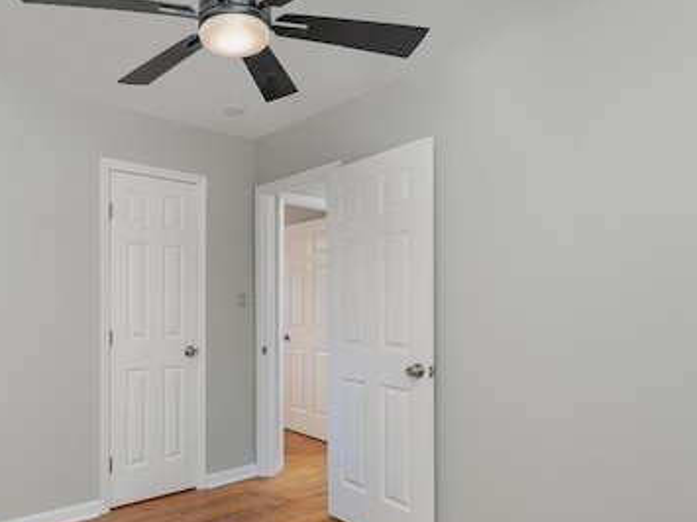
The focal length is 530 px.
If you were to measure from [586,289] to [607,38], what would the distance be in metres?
0.99

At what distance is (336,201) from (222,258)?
1.00 metres

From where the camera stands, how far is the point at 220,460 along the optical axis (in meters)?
3.56

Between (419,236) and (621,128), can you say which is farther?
(419,236)

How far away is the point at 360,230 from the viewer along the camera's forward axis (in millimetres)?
3076

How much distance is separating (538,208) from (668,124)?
0.52 m

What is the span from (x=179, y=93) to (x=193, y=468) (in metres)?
2.45

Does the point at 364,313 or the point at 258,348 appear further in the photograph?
the point at 258,348

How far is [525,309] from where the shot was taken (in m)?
2.53

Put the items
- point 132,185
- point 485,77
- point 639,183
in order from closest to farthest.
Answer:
point 639,183 → point 485,77 → point 132,185

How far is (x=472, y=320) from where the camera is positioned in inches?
106

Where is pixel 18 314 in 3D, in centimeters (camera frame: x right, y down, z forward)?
(-185, 30, 264)

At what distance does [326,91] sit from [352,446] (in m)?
2.06

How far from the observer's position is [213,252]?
3.65 metres

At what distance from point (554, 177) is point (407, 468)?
1.55 meters

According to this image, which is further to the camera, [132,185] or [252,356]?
[252,356]

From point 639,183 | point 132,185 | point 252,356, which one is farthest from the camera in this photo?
point 252,356

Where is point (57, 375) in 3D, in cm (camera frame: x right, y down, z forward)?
(-171, 67, 278)

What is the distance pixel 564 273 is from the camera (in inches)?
95.6

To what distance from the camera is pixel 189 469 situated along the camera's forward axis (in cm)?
340

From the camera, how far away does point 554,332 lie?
244 centimetres

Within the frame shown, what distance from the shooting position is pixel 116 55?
100 inches

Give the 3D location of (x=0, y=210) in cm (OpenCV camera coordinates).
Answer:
(-192, -28, 262)
